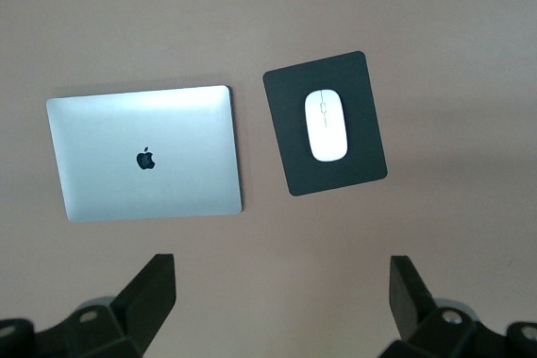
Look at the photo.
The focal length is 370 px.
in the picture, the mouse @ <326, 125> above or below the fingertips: above
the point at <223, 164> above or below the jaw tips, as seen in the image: above
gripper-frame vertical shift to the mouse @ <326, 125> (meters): up: 0.04
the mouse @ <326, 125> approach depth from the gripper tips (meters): 0.40
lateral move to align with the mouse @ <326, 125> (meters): right: 0.04
